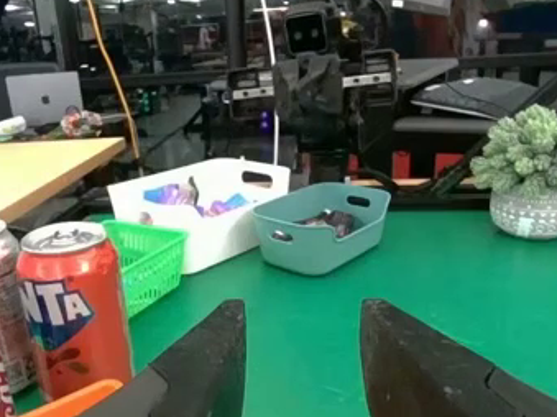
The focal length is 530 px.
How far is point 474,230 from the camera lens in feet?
2.176

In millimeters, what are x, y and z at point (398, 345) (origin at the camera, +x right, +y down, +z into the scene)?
(19, 22, 85)

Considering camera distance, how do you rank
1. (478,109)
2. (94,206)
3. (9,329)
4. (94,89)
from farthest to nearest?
(94,89) → (478,109) → (94,206) → (9,329)

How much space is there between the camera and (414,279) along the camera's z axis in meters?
0.537

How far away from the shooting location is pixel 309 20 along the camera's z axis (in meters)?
0.574

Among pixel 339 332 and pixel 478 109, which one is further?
pixel 478 109

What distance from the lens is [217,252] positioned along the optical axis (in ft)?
1.893

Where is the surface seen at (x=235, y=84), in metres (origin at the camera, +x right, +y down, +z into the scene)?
(-0.049, -0.138, 0.602)

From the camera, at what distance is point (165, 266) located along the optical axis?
497mm

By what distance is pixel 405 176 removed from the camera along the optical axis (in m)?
1.124

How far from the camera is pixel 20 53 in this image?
316.1 cm

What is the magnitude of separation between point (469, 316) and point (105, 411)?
17.81 inches

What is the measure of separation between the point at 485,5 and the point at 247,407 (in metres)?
3.698

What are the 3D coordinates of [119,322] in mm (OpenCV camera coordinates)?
(-105, 75, 340)

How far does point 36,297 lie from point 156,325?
163 mm

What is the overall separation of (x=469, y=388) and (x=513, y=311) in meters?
0.446

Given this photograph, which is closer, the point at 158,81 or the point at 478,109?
the point at 478,109

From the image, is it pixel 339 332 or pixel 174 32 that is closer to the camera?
pixel 339 332

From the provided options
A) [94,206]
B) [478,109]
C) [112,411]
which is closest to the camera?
[112,411]

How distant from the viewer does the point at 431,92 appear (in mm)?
1124

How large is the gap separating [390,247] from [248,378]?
288 mm

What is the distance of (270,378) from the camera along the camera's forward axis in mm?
385

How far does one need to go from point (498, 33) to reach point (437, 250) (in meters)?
3.381
